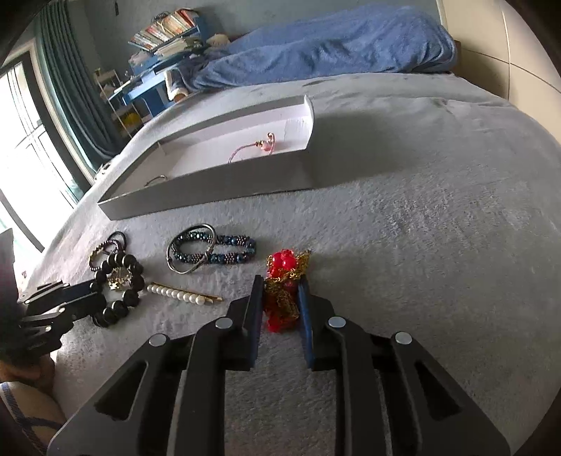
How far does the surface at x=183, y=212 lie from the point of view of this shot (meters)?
0.205
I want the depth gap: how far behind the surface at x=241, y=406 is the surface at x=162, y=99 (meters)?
1.488
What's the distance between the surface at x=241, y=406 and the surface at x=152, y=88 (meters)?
1.869
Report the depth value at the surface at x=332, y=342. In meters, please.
0.068
